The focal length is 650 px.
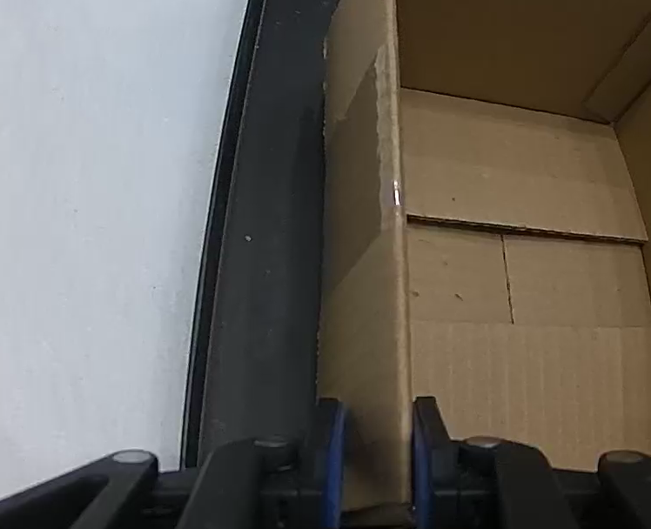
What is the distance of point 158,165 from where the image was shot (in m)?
0.261

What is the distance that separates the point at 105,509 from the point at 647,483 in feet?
0.249

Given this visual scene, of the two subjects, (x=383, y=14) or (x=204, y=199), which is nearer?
(x=383, y=14)

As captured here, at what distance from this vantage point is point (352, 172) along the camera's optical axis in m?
0.179

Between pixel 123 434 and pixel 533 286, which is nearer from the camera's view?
pixel 123 434

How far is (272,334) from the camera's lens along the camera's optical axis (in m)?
0.236

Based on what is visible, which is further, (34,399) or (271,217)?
(271,217)

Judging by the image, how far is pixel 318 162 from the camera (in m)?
0.269

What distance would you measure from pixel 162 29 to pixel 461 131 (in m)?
0.151

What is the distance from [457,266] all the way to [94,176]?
5.95 inches

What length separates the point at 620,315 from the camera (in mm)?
251

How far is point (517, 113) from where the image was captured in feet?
0.910

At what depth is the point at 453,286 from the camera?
0.794 ft

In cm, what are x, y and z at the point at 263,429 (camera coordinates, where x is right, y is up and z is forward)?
(-2.2, -5.8, 22.2)

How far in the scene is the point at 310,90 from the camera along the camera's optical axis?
285 mm

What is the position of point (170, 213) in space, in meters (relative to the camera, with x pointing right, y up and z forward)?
(-0.062, 0.020, 0.253)

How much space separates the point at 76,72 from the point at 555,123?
0.222 meters
